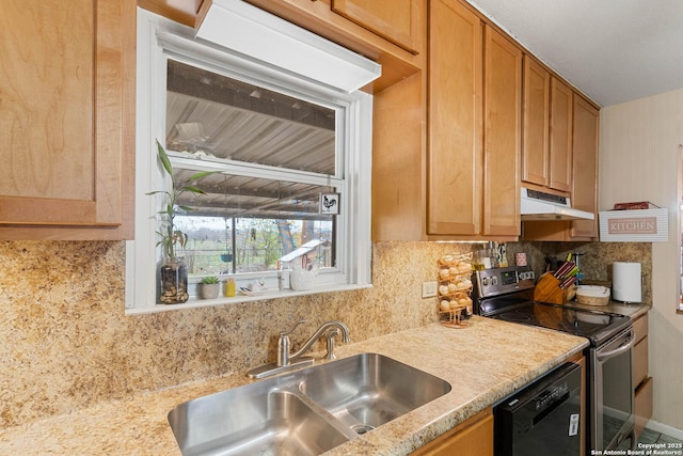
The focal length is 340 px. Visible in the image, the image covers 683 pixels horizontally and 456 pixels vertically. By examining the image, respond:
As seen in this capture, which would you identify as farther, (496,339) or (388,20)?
(496,339)

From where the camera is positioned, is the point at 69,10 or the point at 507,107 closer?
the point at 69,10

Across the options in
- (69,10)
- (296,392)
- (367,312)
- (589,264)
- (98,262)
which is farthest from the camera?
(589,264)

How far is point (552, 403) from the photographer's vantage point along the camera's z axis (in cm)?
132

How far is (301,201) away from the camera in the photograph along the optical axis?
1572mm

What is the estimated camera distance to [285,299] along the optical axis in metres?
1.35

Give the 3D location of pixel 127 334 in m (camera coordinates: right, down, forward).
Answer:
(-0.64, 0.32, 1.03)

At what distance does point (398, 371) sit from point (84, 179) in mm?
1205

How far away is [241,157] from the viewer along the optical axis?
1.40 meters

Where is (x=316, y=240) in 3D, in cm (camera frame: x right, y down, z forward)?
(-12, 6, 161)

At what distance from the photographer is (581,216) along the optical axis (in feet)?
6.68

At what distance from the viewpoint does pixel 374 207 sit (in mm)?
1673

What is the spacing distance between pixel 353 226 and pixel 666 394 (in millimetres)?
2770

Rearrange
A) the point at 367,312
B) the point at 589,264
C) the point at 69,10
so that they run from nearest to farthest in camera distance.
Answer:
the point at 69,10
the point at 367,312
the point at 589,264

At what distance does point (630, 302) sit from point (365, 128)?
2455 mm

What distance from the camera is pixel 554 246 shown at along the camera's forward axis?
3.10 m

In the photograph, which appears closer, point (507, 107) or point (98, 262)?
point (98, 262)

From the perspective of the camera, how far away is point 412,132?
148 cm

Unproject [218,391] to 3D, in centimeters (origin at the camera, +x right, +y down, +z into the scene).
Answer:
(-40, 53, 110)

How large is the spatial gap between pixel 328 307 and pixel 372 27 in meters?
1.10

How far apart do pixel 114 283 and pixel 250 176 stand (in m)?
0.62

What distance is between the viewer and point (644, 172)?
2639 millimetres

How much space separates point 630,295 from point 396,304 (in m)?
2.05
